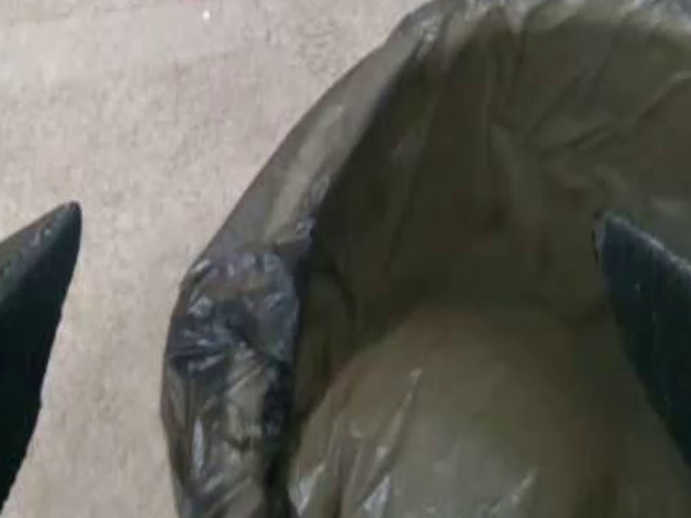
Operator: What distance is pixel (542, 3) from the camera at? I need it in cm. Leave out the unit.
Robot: 20.4
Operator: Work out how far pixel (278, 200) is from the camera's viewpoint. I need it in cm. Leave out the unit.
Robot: 15.8
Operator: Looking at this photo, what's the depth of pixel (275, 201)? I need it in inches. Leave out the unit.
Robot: 6.2
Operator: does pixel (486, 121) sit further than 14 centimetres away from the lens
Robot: Yes.
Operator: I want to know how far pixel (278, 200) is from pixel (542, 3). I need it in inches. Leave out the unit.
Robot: 4.1
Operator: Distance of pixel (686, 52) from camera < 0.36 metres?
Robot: Yes.
